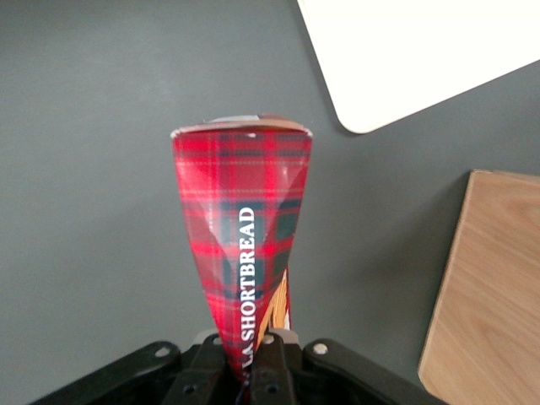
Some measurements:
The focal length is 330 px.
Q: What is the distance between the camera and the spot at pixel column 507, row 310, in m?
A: about 0.378 metres
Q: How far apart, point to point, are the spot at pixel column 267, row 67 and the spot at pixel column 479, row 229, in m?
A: about 0.347 metres
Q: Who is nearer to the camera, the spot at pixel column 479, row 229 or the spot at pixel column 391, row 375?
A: the spot at pixel column 391, row 375
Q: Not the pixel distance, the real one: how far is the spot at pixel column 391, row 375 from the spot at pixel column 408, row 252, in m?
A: about 0.428 metres
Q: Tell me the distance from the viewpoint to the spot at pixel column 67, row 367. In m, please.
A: about 0.503 metres
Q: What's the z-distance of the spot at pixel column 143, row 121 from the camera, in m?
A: about 0.411 metres
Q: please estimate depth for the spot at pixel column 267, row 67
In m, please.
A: about 0.403 metres
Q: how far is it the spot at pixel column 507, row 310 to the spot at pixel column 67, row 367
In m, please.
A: about 0.617 metres
